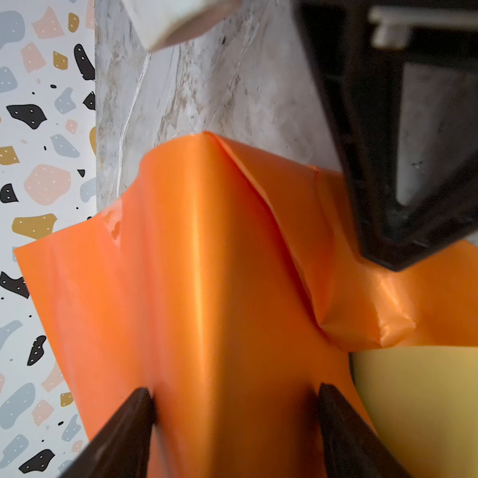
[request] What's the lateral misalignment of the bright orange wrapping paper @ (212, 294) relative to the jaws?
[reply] left by 7mm
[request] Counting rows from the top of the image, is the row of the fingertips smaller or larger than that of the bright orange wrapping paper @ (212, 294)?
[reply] larger
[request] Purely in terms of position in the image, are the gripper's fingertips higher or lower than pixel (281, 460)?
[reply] higher
